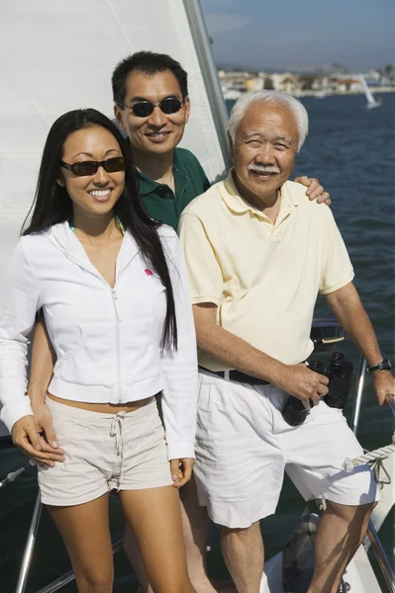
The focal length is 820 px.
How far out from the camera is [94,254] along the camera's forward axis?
8.04 ft

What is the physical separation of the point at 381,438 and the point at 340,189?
16611 mm

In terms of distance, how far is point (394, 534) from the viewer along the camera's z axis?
206 inches

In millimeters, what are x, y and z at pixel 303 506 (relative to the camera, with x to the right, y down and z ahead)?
(703, 1397, 5453)

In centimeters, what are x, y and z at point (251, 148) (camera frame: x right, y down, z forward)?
(18, -49, 271)

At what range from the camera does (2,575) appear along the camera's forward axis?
4633mm

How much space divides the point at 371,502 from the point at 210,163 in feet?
5.27

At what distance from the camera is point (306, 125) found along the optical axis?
2.79 metres

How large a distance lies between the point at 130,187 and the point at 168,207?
38 cm

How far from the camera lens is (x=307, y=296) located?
282 centimetres

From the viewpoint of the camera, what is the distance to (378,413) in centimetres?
673

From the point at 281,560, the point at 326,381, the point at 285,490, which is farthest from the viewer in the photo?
the point at 285,490

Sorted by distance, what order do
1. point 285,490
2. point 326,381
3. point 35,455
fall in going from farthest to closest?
point 285,490 → point 326,381 → point 35,455

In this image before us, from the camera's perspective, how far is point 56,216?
8.09 feet

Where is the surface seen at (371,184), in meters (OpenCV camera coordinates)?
(4.87, -3.14, 22.94)

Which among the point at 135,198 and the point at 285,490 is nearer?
the point at 135,198

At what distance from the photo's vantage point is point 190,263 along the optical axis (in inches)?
106

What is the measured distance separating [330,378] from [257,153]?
0.84 meters

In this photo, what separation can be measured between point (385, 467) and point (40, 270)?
1.52m

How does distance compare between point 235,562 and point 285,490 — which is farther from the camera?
point 285,490

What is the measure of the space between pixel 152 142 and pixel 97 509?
124 centimetres

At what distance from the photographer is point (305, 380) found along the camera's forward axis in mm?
2758

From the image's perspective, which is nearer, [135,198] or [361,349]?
[135,198]
